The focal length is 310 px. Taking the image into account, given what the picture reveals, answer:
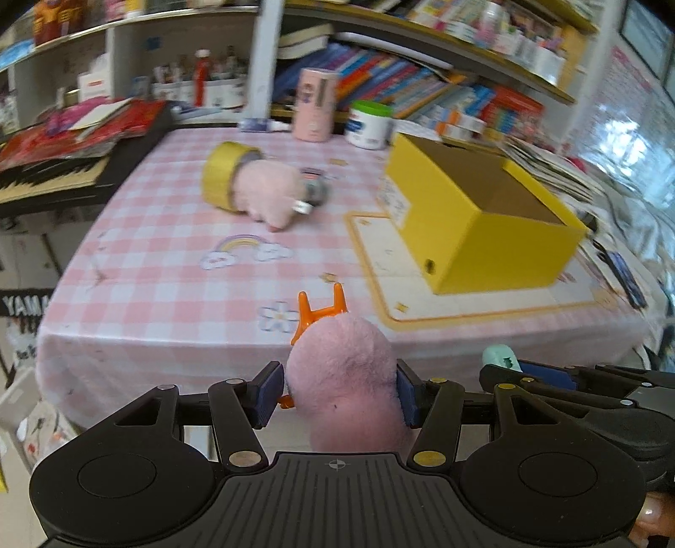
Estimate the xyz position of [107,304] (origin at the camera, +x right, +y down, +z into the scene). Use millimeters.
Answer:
(-243, 14, 267)

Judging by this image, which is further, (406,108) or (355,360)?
(406,108)

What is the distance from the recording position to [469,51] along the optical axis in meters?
0.620

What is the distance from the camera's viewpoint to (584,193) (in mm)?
671

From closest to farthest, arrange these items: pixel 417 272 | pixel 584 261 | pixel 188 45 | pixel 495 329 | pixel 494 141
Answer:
pixel 495 329, pixel 417 272, pixel 584 261, pixel 188 45, pixel 494 141

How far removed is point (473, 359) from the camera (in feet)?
1.159

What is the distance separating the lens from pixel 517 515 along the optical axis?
1.52 inches

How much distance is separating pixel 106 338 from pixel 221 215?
8.99 inches

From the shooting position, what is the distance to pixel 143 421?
75mm

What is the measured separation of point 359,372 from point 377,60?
0.851m

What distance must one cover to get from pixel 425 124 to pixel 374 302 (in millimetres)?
689

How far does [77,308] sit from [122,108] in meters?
0.554

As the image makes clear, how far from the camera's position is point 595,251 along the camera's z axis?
1.898 ft

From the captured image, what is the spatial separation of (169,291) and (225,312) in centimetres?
7.0

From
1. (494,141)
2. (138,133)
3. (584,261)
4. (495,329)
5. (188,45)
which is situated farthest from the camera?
(494,141)

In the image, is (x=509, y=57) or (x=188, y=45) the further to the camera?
(x=188, y=45)

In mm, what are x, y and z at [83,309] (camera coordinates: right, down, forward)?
(-273, 19, 255)

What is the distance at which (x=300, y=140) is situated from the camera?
0.648m

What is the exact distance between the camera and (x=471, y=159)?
18.87 inches

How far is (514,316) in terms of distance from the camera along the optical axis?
0.370 m

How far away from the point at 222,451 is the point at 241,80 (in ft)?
3.106

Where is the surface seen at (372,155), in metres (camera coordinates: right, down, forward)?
(0.075, -0.302, 0.655)

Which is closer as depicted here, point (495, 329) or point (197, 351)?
point (197, 351)
